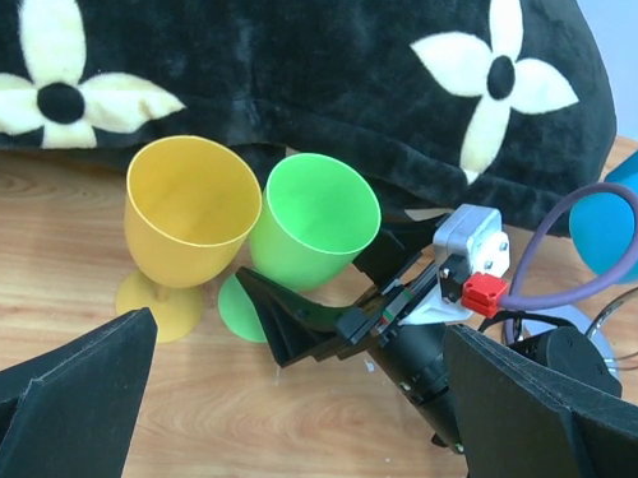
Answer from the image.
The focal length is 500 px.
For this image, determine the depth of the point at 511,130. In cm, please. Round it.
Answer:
Maybe 46cm.
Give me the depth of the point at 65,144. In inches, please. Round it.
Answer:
Looks like 14in.
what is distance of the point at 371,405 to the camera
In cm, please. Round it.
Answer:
46cm from the camera.
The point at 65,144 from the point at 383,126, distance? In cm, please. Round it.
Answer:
They're about 25cm apart.
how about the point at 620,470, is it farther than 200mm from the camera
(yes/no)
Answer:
no
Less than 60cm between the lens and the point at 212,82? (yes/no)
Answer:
yes
